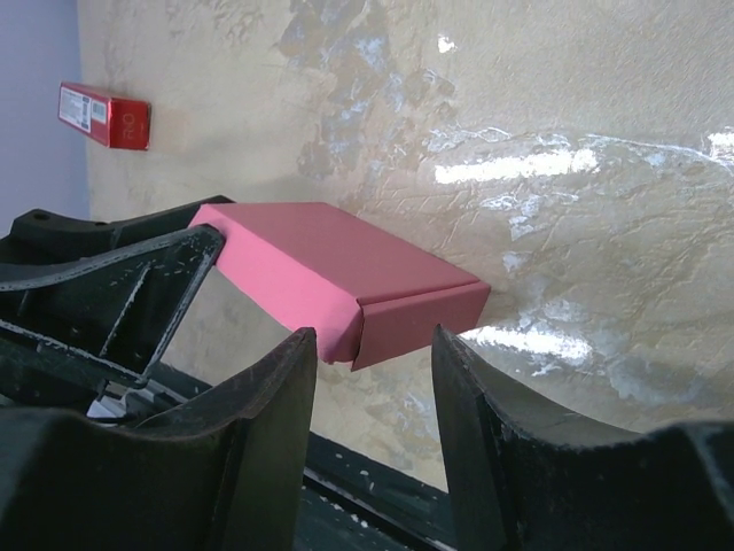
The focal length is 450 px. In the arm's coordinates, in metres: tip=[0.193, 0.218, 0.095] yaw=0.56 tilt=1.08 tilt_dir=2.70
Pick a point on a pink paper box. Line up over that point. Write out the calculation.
Pink paper box: at (317, 266)
Spot straight below the gripper: (502, 316)
Error right in the image ≈ -0.034 m
Error up in the image ≈ 0.023 m
Image right, in the arm's axes = (cos(yaw), sin(yaw)) = (cos(0.56), sin(0.56)) = (0.847, 0.531)
Image up, in the arm's axes = (-sin(yaw), cos(yaw)) = (-0.531, 0.847)
Move = error right × image right + error up × image up = -0.034 × (0.847, 0.531) + 0.023 × (-0.531, 0.847) = (-0.041, 0.001) m
Target = tip + move = (0.193, 0.218) + (-0.041, 0.001) = (0.152, 0.219) m
Length of the move = √((-0.041)² + 0.001²) = 0.041 m
Lined up before the move (within 0.02 m)? 0.041 ≥ 0.02, so no
